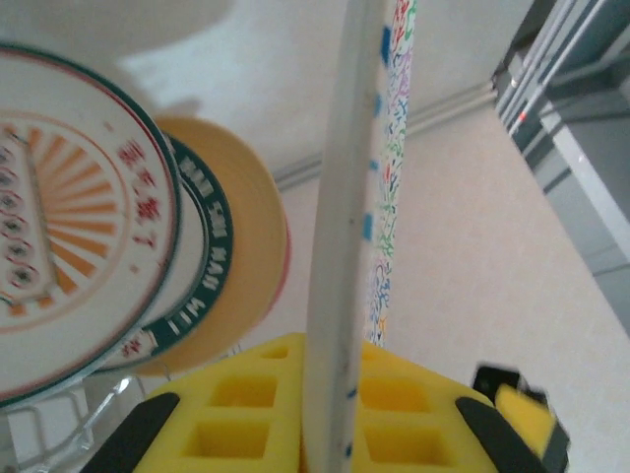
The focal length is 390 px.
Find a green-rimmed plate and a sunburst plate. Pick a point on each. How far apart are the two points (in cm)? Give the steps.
Green-rimmed plate: pixel (197, 266), depth ~ 28.5 cm
Sunburst plate: pixel (59, 227), depth ~ 19.6 cm
Offset in the image plane ~ 5.2 cm
Depth offset = 28.5 - 19.6 = 8.9 cm
Straight-line distance = sqrt(offset in the image plane**2 + depth offset**2) = sqrt(5.2**2 + 8.9**2) = 10.3 cm
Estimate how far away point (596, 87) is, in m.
2.802
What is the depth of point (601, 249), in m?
3.045
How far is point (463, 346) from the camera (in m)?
0.679
